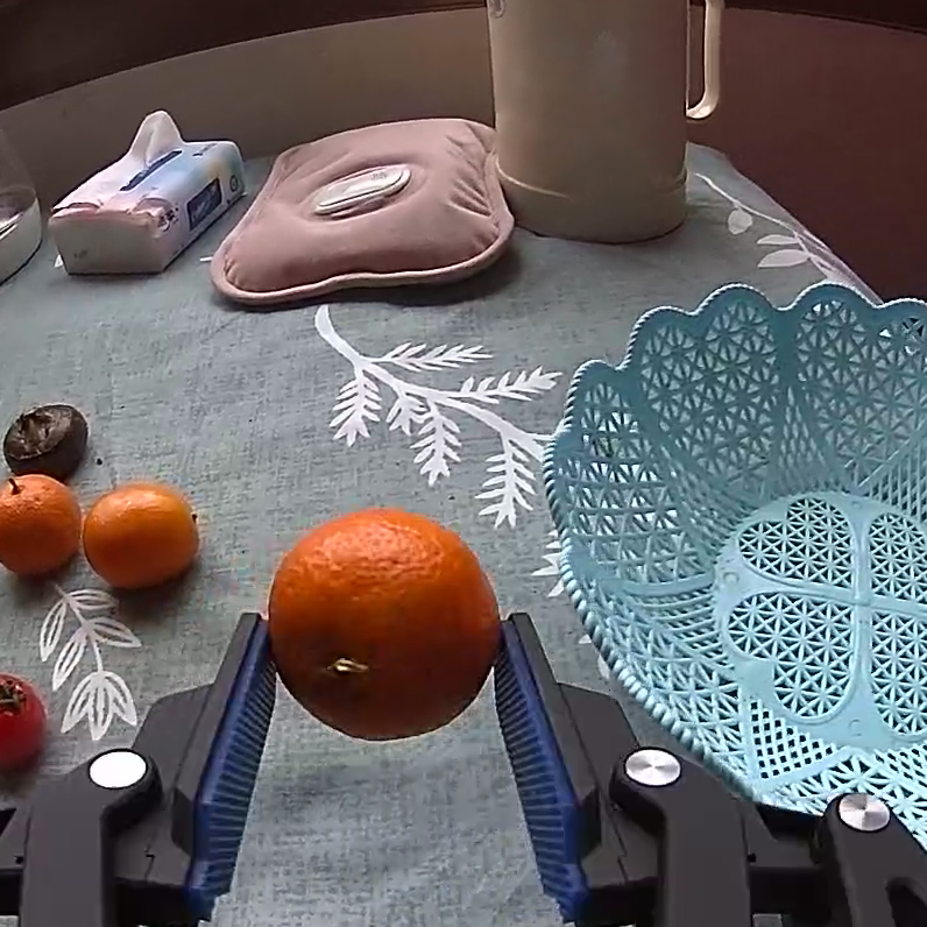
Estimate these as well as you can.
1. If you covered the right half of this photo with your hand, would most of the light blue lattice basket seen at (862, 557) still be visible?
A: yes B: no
B
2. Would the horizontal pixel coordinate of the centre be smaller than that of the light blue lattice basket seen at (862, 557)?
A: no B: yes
B
